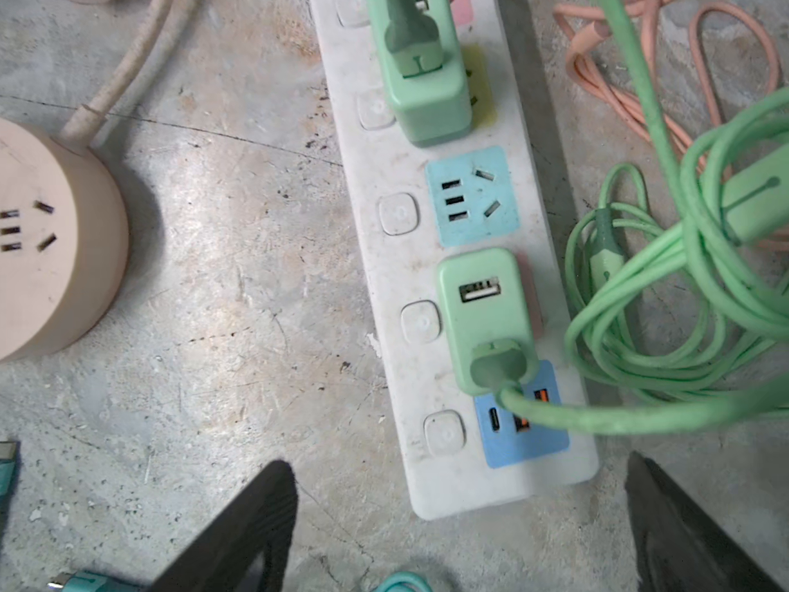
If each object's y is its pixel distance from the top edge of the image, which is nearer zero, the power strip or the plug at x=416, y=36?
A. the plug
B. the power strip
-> A. the plug
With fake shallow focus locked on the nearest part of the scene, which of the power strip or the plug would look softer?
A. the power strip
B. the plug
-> A. the power strip
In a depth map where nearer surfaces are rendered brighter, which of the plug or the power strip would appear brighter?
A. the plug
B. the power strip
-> A. the plug
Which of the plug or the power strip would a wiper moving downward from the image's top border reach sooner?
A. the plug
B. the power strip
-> A. the plug
